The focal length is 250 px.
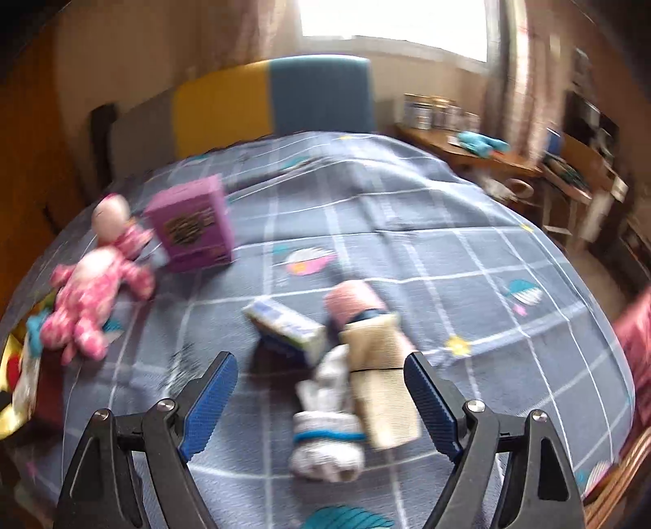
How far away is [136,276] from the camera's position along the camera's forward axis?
0.29m

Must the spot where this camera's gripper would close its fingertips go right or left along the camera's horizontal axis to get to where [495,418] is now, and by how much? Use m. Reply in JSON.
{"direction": "right", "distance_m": 0.058}

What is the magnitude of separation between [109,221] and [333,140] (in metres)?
0.56

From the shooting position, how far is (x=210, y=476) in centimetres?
15.2

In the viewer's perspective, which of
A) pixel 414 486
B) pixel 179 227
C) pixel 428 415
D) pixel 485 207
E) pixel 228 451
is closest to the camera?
pixel 428 415

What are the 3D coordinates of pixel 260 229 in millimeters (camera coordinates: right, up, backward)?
(-99, 92, -404)

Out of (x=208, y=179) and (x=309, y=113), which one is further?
(x=309, y=113)

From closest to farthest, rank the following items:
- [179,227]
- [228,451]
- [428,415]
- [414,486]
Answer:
[428,415] → [414,486] → [228,451] → [179,227]

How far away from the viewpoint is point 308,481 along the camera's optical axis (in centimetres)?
15.5

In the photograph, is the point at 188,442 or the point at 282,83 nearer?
the point at 188,442

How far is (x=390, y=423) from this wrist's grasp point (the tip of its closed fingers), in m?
0.08

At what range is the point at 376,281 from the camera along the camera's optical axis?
0.31 meters

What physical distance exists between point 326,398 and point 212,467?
0.12m

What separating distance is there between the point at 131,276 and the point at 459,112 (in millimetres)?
1436

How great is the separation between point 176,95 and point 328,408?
42.45 inches

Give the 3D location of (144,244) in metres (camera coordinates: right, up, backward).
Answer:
(-0.338, 0.077, -0.392)

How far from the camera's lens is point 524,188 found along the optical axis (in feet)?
2.15

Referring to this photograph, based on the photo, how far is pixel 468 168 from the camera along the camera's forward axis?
798 millimetres

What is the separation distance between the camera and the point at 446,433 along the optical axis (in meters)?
0.06

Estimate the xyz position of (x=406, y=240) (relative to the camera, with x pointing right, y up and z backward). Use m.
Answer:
(0.132, 0.067, -0.362)

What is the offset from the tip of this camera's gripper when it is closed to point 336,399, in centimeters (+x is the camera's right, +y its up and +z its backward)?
(1.1, -5.1, -4.7)

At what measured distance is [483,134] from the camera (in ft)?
3.35

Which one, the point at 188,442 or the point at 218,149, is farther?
the point at 218,149

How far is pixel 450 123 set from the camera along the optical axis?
0.93 m

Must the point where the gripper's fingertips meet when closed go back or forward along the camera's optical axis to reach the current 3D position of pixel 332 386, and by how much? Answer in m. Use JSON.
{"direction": "forward", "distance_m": 0.058}

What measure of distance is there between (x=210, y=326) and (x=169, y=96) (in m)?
0.95

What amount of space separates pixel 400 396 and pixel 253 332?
17.1 centimetres
